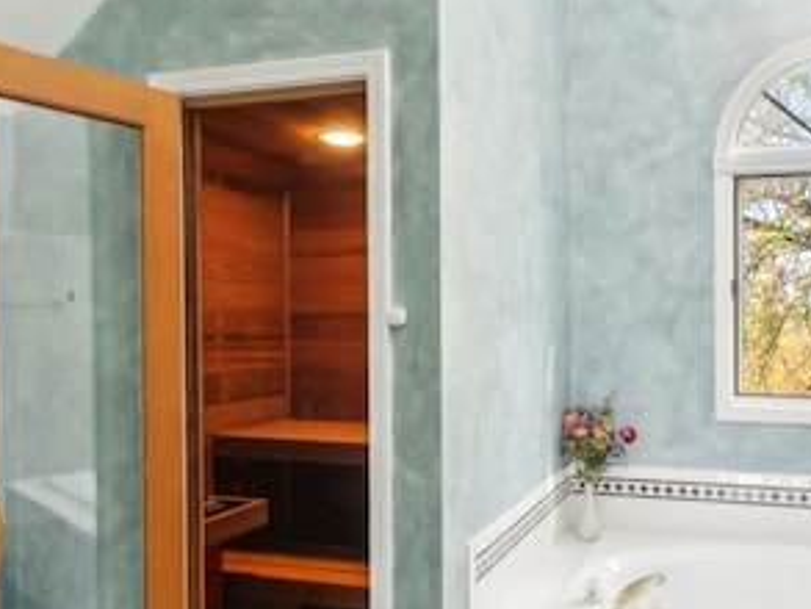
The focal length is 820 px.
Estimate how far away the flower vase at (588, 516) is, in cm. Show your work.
Opposite edges: (589, 482), (589, 542)
Real span ≈ 23.1 cm
Span in pixels = 542 - 482 = 60 px
Distance from the camera = focal length * real span / span in pixels = 820 * 23.1 / 60 = 315.7 cm
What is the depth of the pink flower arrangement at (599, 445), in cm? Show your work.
Opposite edges: (564, 411), (608, 470)
Real span ≈ 28.1 cm
Span in pixels = sqrt((608 - 564)^2 + (470 - 411)^2) = 74 px
Distance from the camera = focal length * real span / span in pixels = 820 * 28.1 / 74 = 311.4 cm
